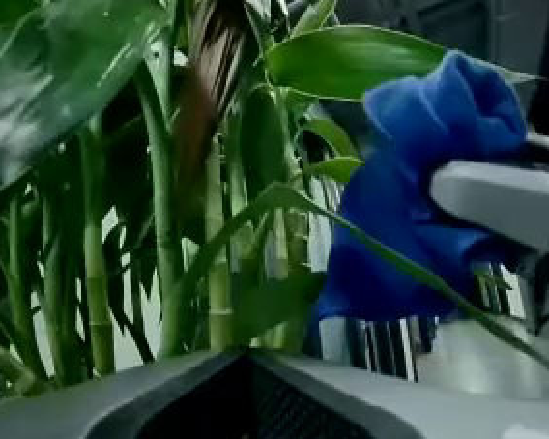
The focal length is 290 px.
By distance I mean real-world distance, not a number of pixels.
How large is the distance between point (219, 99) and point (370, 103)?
0.267ft

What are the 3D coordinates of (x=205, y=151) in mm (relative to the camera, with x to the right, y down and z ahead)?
(-39, -39, 160)

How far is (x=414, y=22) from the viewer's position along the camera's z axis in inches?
80.92

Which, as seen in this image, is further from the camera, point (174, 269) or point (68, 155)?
point (68, 155)

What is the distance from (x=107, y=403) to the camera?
0.188ft

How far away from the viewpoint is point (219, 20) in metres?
0.152

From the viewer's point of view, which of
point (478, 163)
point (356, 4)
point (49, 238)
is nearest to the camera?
point (478, 163)

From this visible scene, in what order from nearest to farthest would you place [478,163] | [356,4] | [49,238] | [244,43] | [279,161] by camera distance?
[478,163], [244,43], [49,238], [279,161], [356,4]

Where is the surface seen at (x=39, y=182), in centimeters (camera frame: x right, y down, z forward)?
(-20.0, -3.1, 20.3)

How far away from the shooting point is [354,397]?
6.6cm

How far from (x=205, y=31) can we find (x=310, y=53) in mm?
108

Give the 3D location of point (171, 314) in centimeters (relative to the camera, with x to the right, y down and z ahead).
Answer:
(-5.9, 5.6, 16.0)

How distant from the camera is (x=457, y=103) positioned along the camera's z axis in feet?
0.384

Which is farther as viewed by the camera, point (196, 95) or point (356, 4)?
point (356, 4)

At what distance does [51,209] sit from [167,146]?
5.33 inches

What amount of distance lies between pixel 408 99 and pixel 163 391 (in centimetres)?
15.6

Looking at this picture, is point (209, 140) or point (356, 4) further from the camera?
point (356, 4)

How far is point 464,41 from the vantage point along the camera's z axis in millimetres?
2251

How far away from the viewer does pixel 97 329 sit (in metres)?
0.166

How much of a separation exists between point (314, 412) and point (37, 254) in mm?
248

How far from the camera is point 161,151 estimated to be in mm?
160

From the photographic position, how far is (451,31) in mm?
2158

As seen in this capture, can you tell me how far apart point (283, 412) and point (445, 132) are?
13.1 centimetres
